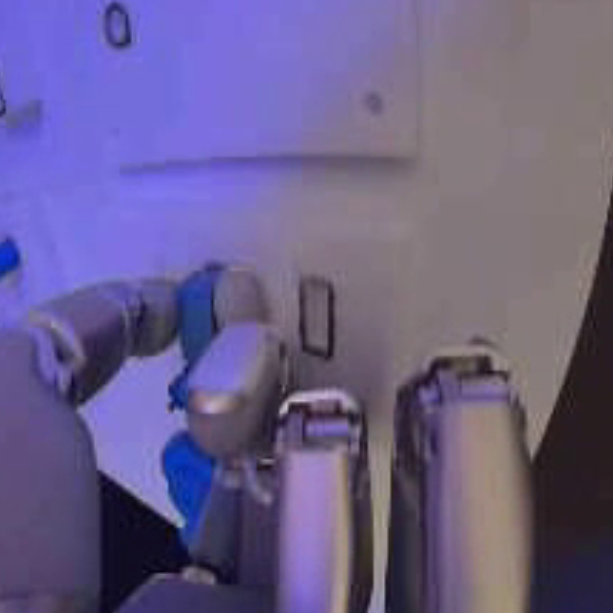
**how far away is point <380, 146> from point <115, 129>
In cm, please. Answer in JSON.**
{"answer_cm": 9.2}

**what is distance between point <258, 172> and point <429, 289>
In cm, please. Answer in JSON.**
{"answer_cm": 5.8}

**For this image, determine the depth of point <104, 417>. In cm, please. Answer in JSON.**
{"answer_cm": 24.3}

**How far back from the lens is point <320, 292>? In cm, please. Answer in JSON.**
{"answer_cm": 12.4}

**Determine whether point <429, 289> is positioned at a distance of less than 6 cm from the camera. Answer in JSON.**
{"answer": false}

**Can you tell how far point <392, 212> is from the camera? In cm, please. Answer in JSON.**
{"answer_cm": 10.8}

**How far is point <104, 417> away from point <392, 212>? In cm, please. Answer in JSON.**
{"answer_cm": 23.1}

**the depth at point <115, 129>? In cm, please. Answer in JSON.**
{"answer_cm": 12.3}

